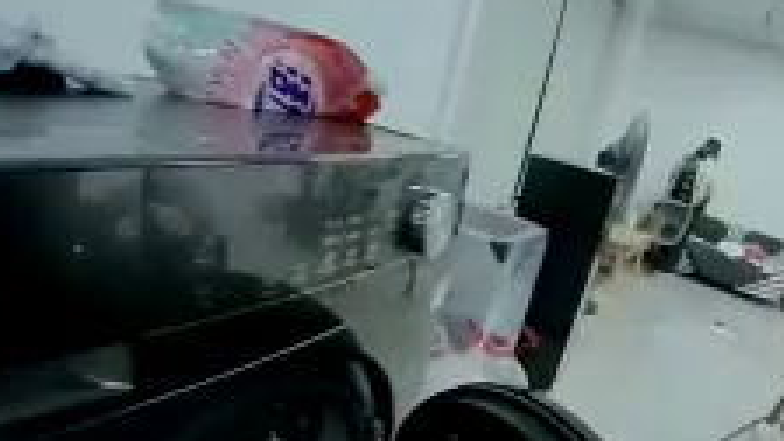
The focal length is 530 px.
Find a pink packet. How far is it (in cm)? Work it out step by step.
Position in the image: (267, 71)
Opposite edges: (144, 40), (380, 93)
Size in the image = √((380 - 144)² + (93 - 40)²) = 242 px
Physical size ≈ 26.2 cm
Distance = focal length · physical size / size in the image = 530 · 26.2 / 242 = 57.4 cm
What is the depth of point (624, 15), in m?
4.909
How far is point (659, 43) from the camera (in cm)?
509.2
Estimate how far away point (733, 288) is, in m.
4.672
